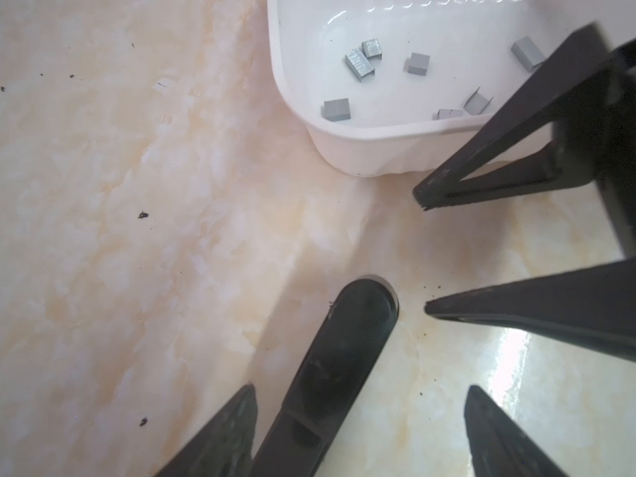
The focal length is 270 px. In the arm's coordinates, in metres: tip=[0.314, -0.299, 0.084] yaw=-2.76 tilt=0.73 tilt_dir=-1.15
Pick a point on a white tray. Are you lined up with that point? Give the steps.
White tray: at (401, 148)
Where the gripper would land if lowered vertically: (357, 390)
Offset right in the image ~ 0.024 m
Offset up in the image ~ 0.110 m
Image right, in the arm's axes = (cos(yaw), sin(yaw)) = (cos(-2.76), sin(-2.76)) = (-0.928, -0.372)
Image up, in the arm's axes = (-sin(yaw), cos(yaw)) = (0.372, -0.928)
Move = offset right * image right + offset up * image up = 0.024 * (-0.928, -0.372) + 0.110 * (0.372, -0.928) = (0.019, -0.111) m
Target = tip + move = (0.314, -0.299) + (0.019, -0.111) = (0.333, -0.410) m
Distance to move = sqrt(0.019**2 + (-0.111)**2) = 0.113 m
Lined up (within 0.02 m)? 0.113 >= 0.02, so no
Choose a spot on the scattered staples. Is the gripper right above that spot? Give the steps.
Scattered staples: at (361, 63)
Where the gripper would land if lowered vertically: (357, 390)
Offset right in the image ~ 0.002 m
Offset up in the image ~ 0.204 m
Image right, in the arm's axes = (cos(yaw), sin(yaw)) = (cos(-2.76), sin(-2.76)) = (-0.928, -0.372)
Image up, in the arm's axes = (-sin(yaw), cos(yaw)) = (0.372, -0.928)
Move = offset right * image right + offset up * image up = 0.002 * (-0.928, -0.372) + 0.204 * (0.372, -0.928) = (0.074, -0.190) m
Target = tip + move = (0.314, -0.299) + (0.074, -0.190) = (0.388, -0.489) m
Distance to move = sqrt(0.074**2 + (-0.190)**2) = 0.204 m
Lined up (within 0.02 m)? 0.204 >= 0.02, so no
